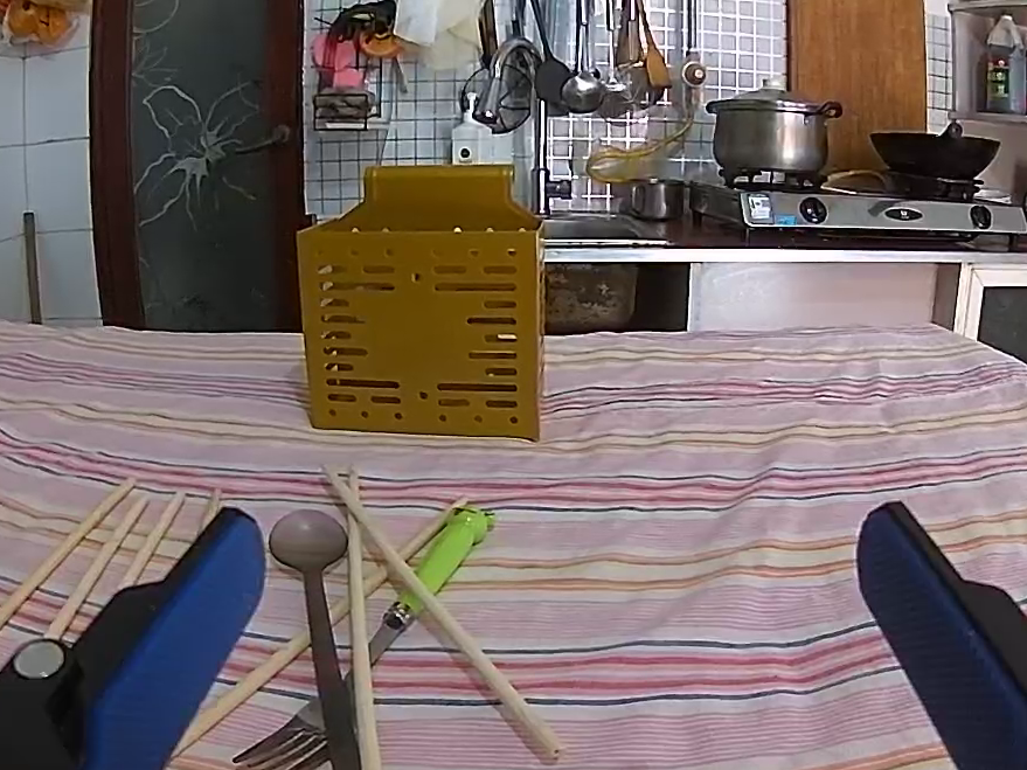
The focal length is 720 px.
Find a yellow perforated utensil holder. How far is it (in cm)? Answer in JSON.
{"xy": [421, 286], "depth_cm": 42.8}
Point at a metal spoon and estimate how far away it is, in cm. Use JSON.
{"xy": [310, 540], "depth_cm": 30.0}
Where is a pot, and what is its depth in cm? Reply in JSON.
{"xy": [764, 129], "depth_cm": 135.6}
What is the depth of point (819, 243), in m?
1.259
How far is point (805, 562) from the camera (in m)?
0.292
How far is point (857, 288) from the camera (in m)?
1.304
